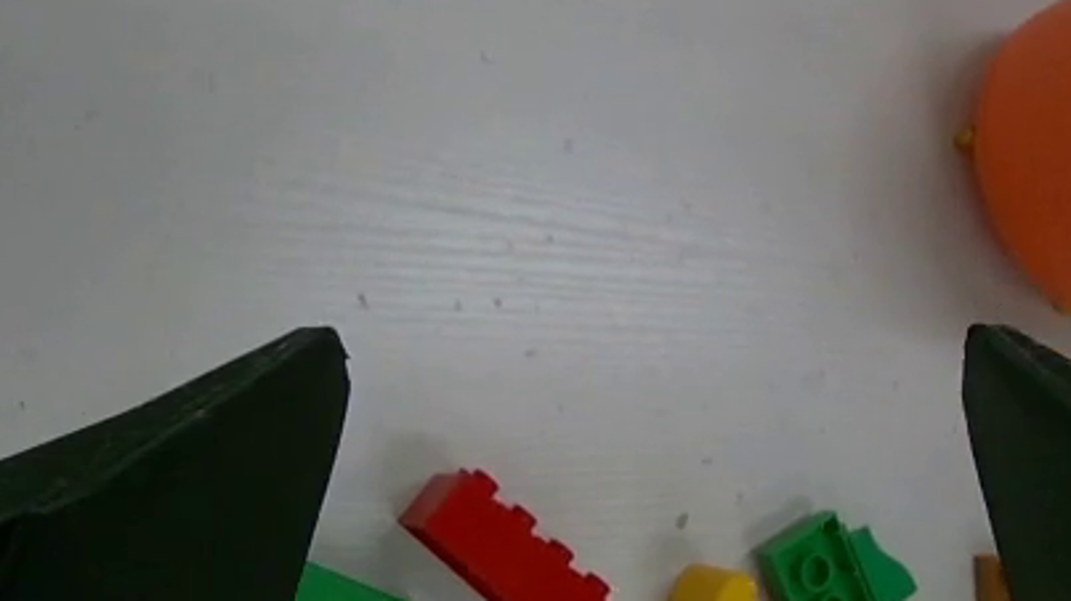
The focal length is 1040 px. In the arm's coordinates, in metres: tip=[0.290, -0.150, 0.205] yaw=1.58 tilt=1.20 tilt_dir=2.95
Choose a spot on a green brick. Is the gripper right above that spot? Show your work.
Green brick: at (814, 573)
Where the gripper would land: (372, 436)
Gap right in the picture ≈ 0.157 m
Gap up in the picture ≈ -0.043 m
Picture right, in the arm's axes = (cos(yaw), sin(yaw)) = (cos(1.58), sin(1.58)) = (-0.009, 1.000)
Picture up, in the arm's axes = (-sin(yaw), cos(yaw)) = (-1.000, -0.009)
Move = gap right × picture right + gap up × picture up = 0.157 × (-0.009, 1.000) + (-0.043) × (-1.000, -0.009) = (0.042, 0.157) m
New position = tip + move = (0.290, -0.150) + (0.042, 0.157) = (0.332, 0.007) m
Length of the move = √(0.042² + 0.157²) = 0.163 m
Lined up (within 0.02 m)? 0.163 ≥ 0.02, so no
